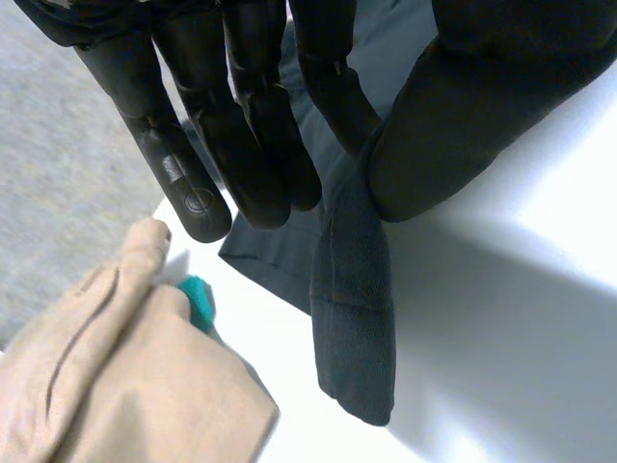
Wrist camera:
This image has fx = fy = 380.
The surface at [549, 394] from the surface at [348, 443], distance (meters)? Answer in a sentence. The Euclidean distance from the surface at [549, 394] to the surface at [348, 443] measures 0.092 m.
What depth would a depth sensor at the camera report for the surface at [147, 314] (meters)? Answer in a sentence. From the viewpoint of this photo, the surface at [147, 314] is 0.324 m away.
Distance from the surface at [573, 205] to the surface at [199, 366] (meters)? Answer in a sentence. The segment joining the surface at [199, 366] and the surface at [573, 205] has a length of 0.224 m.
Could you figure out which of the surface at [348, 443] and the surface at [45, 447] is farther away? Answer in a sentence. Of the surface at [348, 443] and the surface at [45, 447], the one farther from the camera is the surface at [45, 447].
